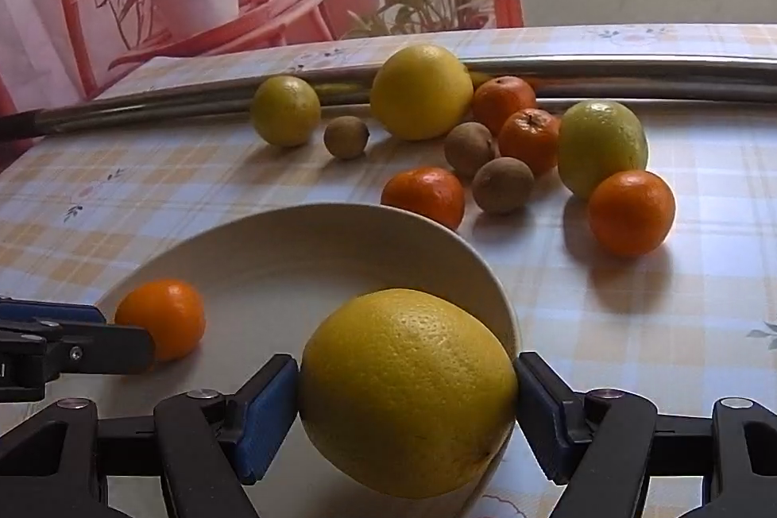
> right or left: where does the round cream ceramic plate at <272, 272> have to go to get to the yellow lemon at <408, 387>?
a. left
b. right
b. right
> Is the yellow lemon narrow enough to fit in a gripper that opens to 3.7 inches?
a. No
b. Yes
b. Yes
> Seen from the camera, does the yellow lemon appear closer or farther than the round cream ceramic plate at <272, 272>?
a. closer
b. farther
a. closer
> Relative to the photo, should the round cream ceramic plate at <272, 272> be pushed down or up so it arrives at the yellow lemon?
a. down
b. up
a. down
